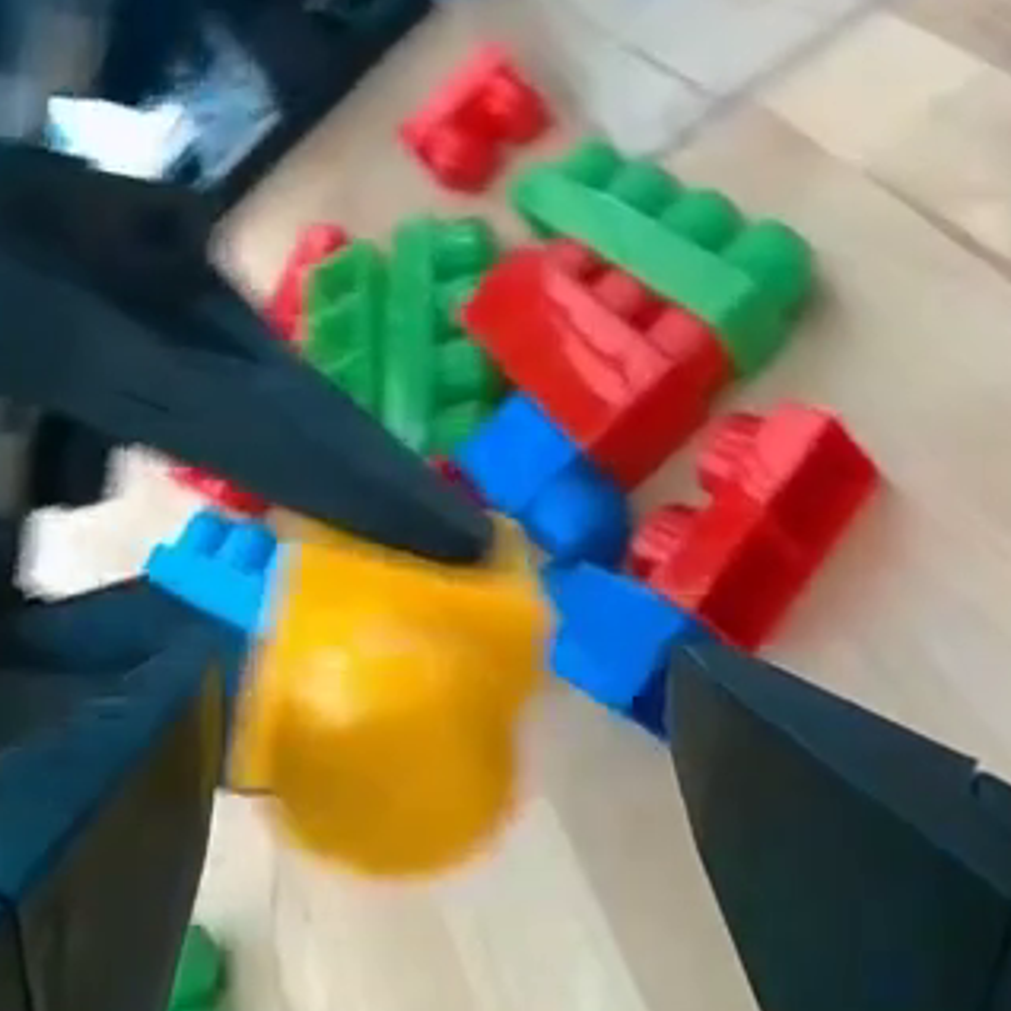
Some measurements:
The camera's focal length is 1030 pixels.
Query: With y measured upward from the image's bottom edge, is the y of the long red block at x=729, y=554 less than the y of the green block at x=723, y=265?
Result: yes
Query: Would it be a mistake to describe the yellow block at x=392, y=681 as being to the left of the long red block at x=729, y=554 in this photo?
Result: no
Query: In a horizontally flipped, selfie-style version of this photo, is the green block at x=723, y=265 on the left or right?
Result: left
Query: Suppose the long red block at x=729, y=554 is rotated so it points at the yellow block at x=392, y=681. Does it then point left or right in the camera's view?
Result: left
Query: Towing the yellow block at x=392, y=681 and the long red block at x=729, y=554 away from the lens together, is the yellow block at x=392, y=681 the trailing one?
Result: yes
